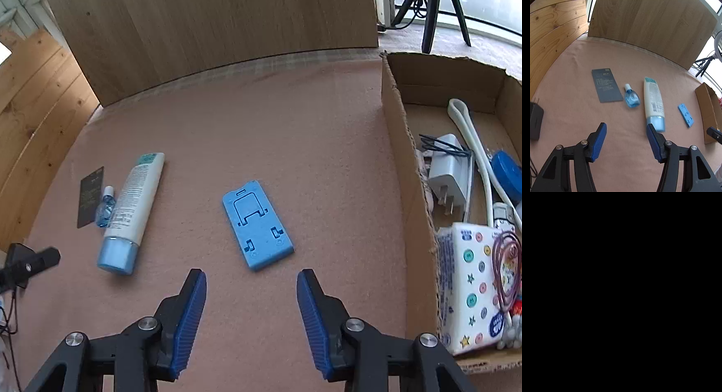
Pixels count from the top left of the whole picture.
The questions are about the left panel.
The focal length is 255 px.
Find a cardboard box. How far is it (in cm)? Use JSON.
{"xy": [400, 155], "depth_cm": 17.2}
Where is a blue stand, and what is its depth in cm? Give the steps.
Position in the image: (256, 230)
Endpoints: (235, 235), (276, 214)
Span in the image = √((276 - 235)² + (235 - 214)²) = 46 px
Actual span ≈ 3.7 cm
Depth = focal length · actual span / span in the image = 255 · 3.7 / 46 = 20.5 cm
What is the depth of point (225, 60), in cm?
36.7
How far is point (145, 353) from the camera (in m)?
0.062
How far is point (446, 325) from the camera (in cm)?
10.1
